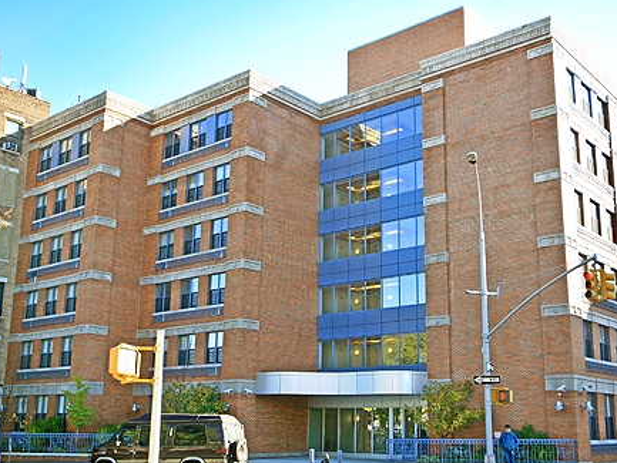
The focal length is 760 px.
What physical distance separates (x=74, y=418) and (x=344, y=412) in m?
14.3

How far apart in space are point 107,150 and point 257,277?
43.4 ft

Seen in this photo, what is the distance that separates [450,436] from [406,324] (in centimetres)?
722

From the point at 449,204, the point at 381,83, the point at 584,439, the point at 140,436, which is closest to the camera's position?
the point at 140,436

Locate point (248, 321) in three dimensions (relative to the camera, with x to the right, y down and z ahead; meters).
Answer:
(-3.20, 4.80, 40.91)

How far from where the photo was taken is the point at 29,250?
51.6 metres

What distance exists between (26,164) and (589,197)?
122 ft

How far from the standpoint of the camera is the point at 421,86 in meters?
42.6

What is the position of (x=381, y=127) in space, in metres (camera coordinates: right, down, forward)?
(4.28, -6.12, 44.67)

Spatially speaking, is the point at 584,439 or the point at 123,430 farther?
the point at 584,439

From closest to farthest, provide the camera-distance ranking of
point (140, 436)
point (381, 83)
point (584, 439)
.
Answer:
1. point (140, 436)
2. point (584, 439)
3. point (381, 83)

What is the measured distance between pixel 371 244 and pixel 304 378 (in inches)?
350

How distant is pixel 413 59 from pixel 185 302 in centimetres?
2129

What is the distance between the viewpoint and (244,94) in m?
44.1

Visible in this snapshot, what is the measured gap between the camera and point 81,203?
48.2m

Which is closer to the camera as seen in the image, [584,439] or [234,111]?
[584,439]

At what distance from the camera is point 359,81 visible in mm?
52545

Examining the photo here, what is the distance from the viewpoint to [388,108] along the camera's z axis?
44.4 metres

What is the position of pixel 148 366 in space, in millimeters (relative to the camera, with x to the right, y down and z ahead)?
(-9157, 7780, 44175)

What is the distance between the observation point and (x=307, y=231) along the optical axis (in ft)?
151

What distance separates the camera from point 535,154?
36246mm

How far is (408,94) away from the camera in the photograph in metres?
43.4

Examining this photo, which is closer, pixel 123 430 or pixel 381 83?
pixel 123 430
